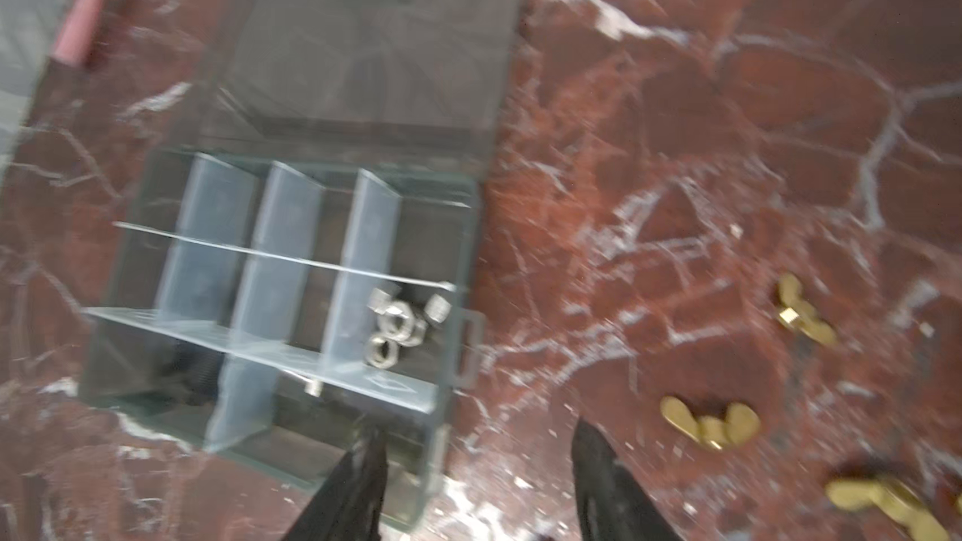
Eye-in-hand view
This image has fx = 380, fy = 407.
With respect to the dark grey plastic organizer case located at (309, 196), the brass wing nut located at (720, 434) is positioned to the right in the frame.
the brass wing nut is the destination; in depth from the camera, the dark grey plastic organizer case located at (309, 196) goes closer
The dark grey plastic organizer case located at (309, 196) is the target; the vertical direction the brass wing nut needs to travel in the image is up.
